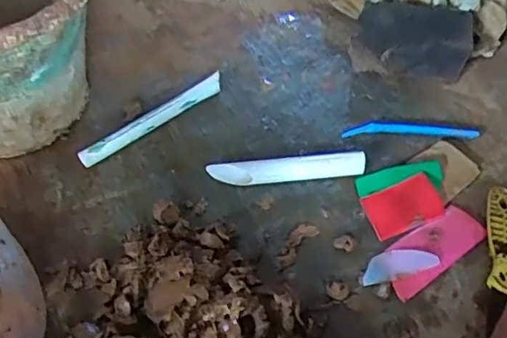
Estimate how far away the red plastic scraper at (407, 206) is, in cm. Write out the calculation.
Edge pixels: (369, 221), (438, 191)
Real size parallel to the image plane: about 7.2 cm
Size in the image = sqrt((438 - 369)^2 + (221 - 191)^2) = 75 px
Focal length: about 570 px
Depth = focal length * real size / size in the image = 570 * 7.2 / 75 = 54.7 cm
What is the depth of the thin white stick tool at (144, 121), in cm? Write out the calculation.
Edge pixels: (80, 163), (220, 81)
Real size parallel to the image plane: about 17.0 cm
Size in the image = sqrt((220 - 80)^2 + (163 - 81)^2) = 162 px
Depth = focal length * real size / size in the image = 570 * 17.0 / 162 = 59.8 cm
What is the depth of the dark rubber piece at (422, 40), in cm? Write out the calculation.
Edge pixels: (358, 30), (473, 48)
Real size parallel to the image plane: about 13.1 cm
Size in the image = sqrt((473 - 358)^2 + (48 - 30)^2) = 116 px
Depth = focal length * real size / size in the image = 570 * 13.1 / 116 = 64.4 cm
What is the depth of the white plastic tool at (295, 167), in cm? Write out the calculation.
Edge pixels: (211, 177), (366, 163)
Real size parallel to the image plane: about 15.3 cm
Size in the image = sqrt((366 - 211)^2 + (177 - 163)^2) = 156 px
Depth = focal length * real size / size in the image = 570 * 15.3 / 156 = 55.9 cm
